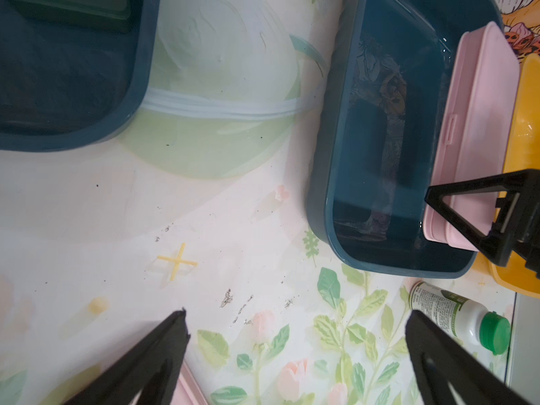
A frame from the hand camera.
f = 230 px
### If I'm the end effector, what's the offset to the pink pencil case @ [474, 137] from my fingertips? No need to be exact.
right 7 in / up 1 in / forward 7 in

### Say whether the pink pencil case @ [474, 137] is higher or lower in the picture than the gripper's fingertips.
higher

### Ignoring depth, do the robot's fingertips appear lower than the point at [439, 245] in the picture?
yes

